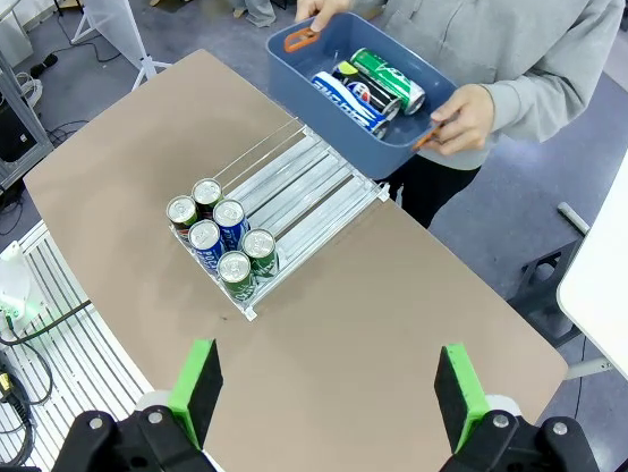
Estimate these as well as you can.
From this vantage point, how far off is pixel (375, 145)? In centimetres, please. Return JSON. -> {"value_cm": 57.9}
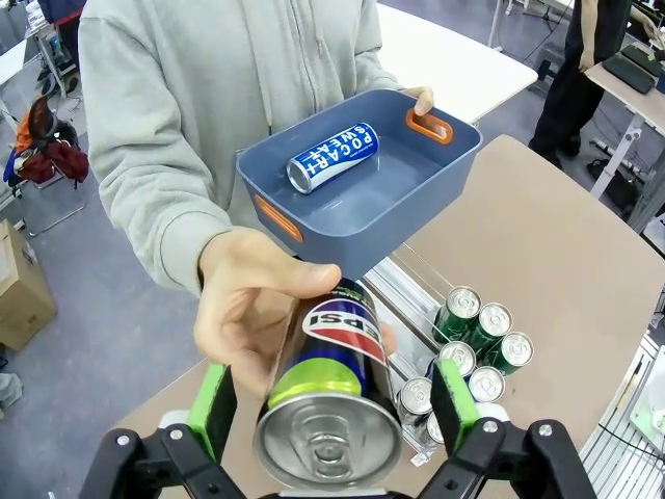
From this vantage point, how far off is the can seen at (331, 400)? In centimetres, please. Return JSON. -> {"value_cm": 10.6}
